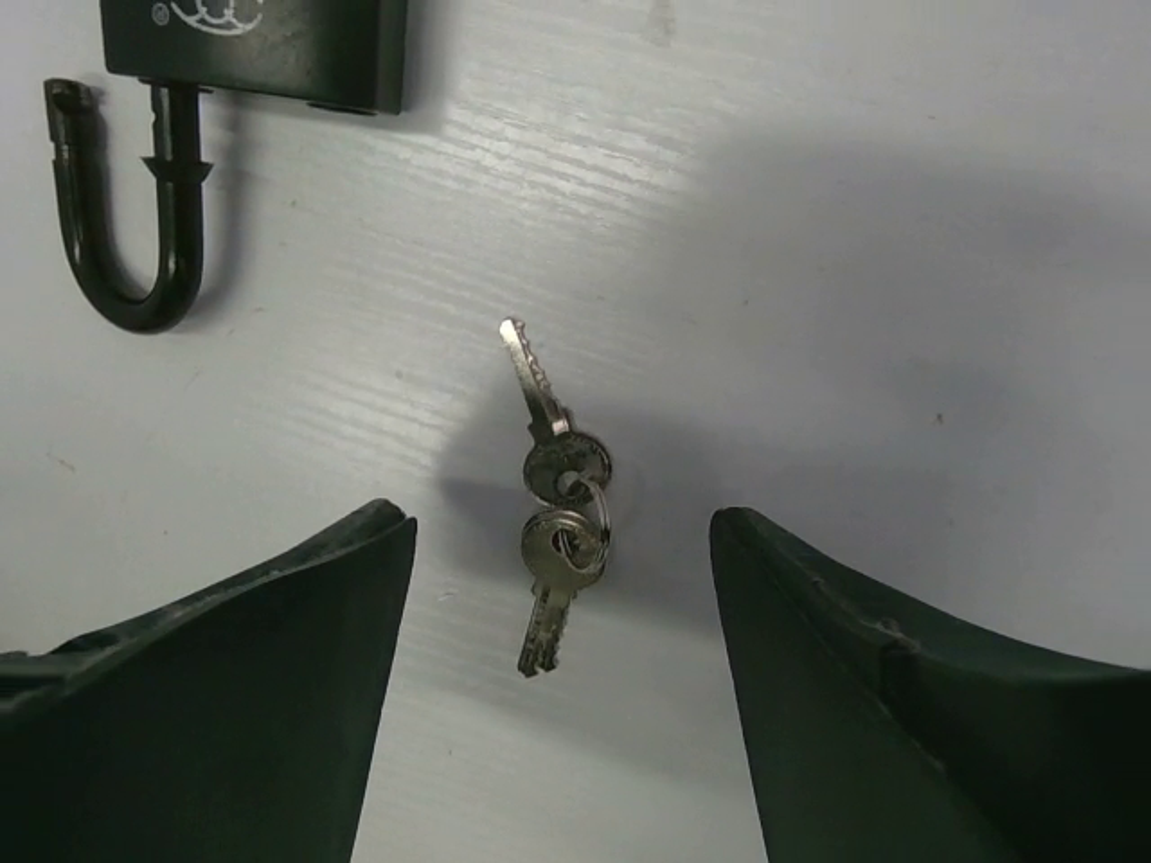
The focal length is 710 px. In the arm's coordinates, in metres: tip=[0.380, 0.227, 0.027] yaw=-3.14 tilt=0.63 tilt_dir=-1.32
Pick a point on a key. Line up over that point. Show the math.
Key: pixel (565, 549)
Where the gripper would land: (568, 495)
Gap right in the picture ≈ 0.000 m
Gap up in the picture ≈ -0.013 m
Picture right, in the arm's axes = (cos(yaw), sin(yaw)) = (cos(-3.14), sin(-3.14)) = (-1.000, -0.002)
Picture up, in the arm's axes = (-sin(yaw), cos(yaw)) = (0.002, -1.000)
Move = gap right * picture right + gap up * picture up = 0.000 * (-1.000, -0.002) + (-0.013) * (0.002, -1.000) = (0.000, 0.013) m
Target = tip + move = (0.380, 0.227) + (0.000, 0.013) = (0.380, 0.240) m
Distance to move = sqrt(0.000^2 + 0.013^2) = 0.013 m
Lined up before the move (within 0.02 m)? 0.013 < 0.02, so yes
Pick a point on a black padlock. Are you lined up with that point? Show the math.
Black padlock: pixel (321, 53)
Where the gripper would land: (568, 495)
Gap right in the picture ≈ -0.041 m
Gap up in the picture ≈ 0.087 m
Picture right, in the arm's axes = (cos(yaw), sin(yaw)) = (cos(-3.14), sin(-3.14)) = (-1.000, -0.002)
Picture up, in the arm's axes = (-sin(yaw), cos(yaw)) = (0.002, -1.000)
Move = gap right * picture right + gap up * picture up = -0.041 * (-1.000, -0.002) + 0.087 * (0.002, -1.000) = (0.041, -0.087) m
Target = tip + move = (0.380, 0.227) + (0.041, -0.087) = (0.421, 0.140) m
Distance to move = sqrt(0.041^2 + (-0.087)^2) = 0.096 m
Lined up (within 0.02 m)? 0.096 >= 0.02, so no
